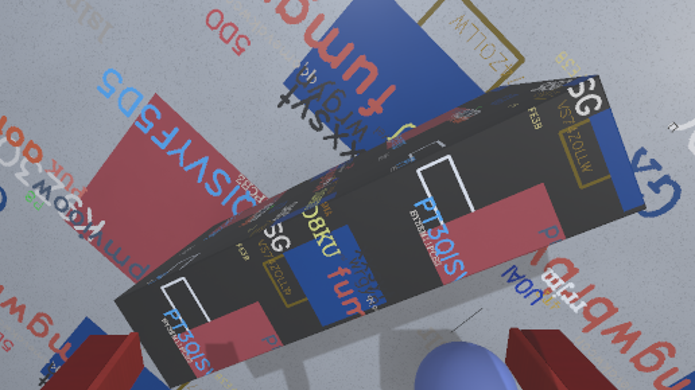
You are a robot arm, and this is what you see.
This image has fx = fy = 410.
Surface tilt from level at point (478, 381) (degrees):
51
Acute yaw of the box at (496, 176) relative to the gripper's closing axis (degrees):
26
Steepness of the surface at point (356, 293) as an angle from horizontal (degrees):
0
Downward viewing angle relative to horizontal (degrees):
76
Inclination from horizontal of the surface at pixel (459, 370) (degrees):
63
